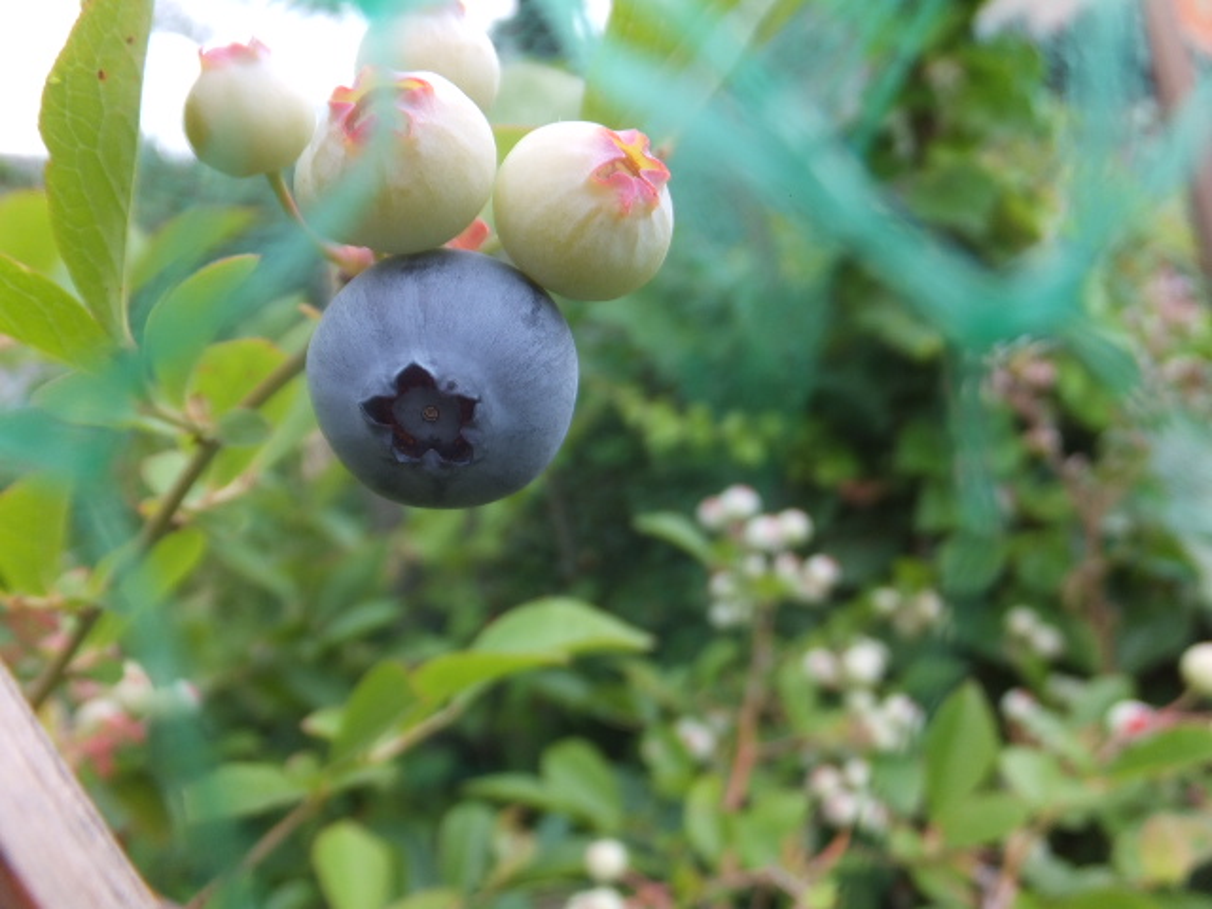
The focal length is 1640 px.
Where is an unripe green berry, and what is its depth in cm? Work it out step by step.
Position in the image: (400, 161)
Opposite edges: (296, 167), (495, 158)
Size in pixels = √((495 − 296)² + (167 − 158)²) = 199 px
Real size ≈ 1.2 cm
Depth = focal length × real size / size in pixels = 1640 × 1.2 / 199 = 9.9 cm
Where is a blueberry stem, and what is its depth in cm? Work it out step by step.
Position in the image: (161, 525)
Opposite edges: (29, 699), (302, 351)
Size in pixels = √((302 − 29)² + (699 − 351)²) = 442 px
Real size ≈ 3.3 cm
Depth = focal length × real size / size in pixels = 1640 × 3.3 / 442 = 12.2 cm
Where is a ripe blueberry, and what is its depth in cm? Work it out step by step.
Position in the image: (444, 379)
Opposite edges: (309, 349), (572, 406)
Size in pixels = √((572 − 309)² + (406 − 349)²) = 269 px
Real size ≈ 1.6 cm
Depth = focal length × real size / size in pixels = 1640 × 1.6 / 269 = 9.8 cm
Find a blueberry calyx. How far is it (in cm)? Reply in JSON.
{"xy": [423, 417], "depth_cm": 9.7}
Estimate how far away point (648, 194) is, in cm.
9.7
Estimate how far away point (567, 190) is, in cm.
9.6
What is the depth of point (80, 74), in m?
0.10
